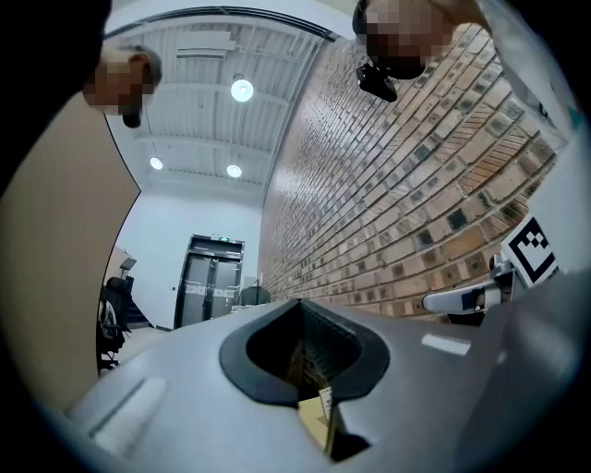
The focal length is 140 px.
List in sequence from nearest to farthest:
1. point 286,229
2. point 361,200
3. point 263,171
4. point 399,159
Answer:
1. point 399,159
2. point 361,200
3. point 286,229
4. point 263,171

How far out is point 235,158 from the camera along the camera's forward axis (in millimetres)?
4507

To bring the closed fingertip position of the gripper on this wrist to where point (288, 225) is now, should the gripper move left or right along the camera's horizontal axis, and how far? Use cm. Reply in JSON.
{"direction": "left", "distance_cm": 10.7}

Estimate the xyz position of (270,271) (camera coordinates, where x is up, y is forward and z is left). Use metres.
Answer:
(-0.635, 2.326, 0.460)

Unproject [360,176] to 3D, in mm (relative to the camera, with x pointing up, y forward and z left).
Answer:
(279, 613, -309)

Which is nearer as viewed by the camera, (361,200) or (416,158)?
(416,158)

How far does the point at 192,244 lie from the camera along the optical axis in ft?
12.848

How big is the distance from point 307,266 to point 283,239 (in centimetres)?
82.6

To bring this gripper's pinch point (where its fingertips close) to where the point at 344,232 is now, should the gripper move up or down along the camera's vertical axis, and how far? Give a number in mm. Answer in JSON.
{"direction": "up", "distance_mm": 64}

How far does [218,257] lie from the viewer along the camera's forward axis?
13.479ft

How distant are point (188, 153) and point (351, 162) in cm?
591.6

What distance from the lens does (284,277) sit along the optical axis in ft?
4.920

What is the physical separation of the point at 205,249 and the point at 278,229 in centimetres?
331.3

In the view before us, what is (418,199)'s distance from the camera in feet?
1.132

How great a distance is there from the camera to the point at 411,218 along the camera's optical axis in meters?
0.368

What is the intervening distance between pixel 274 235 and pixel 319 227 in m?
1.500

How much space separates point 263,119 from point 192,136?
2486mm

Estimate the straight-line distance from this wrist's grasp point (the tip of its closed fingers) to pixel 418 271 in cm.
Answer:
41.2

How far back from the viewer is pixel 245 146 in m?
4.152

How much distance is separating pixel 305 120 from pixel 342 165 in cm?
157.8

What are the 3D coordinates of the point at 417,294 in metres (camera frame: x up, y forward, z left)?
(-0.174, 0.310, -0.351)

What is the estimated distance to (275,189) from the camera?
118.48 inches

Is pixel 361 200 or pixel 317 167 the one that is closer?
pixel 361 200

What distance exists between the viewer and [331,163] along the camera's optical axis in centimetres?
89.2

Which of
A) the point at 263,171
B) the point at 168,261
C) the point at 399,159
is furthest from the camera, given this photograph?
the point at 263,171

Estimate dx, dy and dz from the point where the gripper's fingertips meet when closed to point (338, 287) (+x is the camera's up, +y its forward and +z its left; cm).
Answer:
(-21.6, 55.0, -20.1)

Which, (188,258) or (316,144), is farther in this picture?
(188,258)
